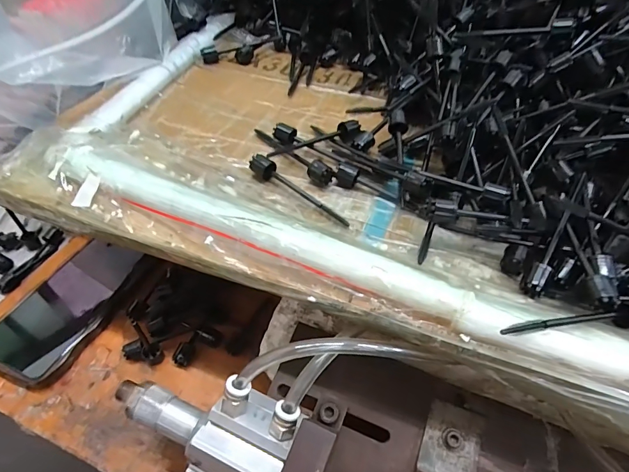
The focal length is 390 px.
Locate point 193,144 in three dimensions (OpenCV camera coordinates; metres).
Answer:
(-0.098, -0.073, 0.313)

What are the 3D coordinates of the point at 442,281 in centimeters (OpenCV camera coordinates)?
(7.1, 2.5, 21.7)

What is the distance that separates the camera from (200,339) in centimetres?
33.7

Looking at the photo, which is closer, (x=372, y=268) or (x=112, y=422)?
(x=372, y=268)

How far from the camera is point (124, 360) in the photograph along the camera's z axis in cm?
33.3

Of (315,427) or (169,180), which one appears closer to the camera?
(315,427)

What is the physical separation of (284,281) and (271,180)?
9.1 cm

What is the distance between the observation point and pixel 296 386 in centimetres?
21.4

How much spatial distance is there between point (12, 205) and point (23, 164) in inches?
1.23

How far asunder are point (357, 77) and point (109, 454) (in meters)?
0.399

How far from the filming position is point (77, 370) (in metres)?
0.327

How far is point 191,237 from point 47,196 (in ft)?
0.368

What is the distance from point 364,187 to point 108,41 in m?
0.347

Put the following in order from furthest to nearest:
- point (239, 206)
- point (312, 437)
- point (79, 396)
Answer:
1. point (79, 396)
2. point (239, 206)
3. point (312, 437)

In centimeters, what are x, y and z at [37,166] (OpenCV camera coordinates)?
(-20.2, -5.1, 28.3)

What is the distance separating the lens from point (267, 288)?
0.234 metres

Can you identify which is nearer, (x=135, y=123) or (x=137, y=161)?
(x=137, y=161)

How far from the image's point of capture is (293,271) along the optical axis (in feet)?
0.755

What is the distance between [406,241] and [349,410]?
123mm

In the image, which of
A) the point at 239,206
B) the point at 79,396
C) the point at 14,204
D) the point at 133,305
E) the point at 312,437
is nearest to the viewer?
the point at 312,437

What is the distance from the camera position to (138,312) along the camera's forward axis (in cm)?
35.2

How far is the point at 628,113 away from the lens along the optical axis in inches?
9.91

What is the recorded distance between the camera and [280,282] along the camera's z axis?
23.2 cm
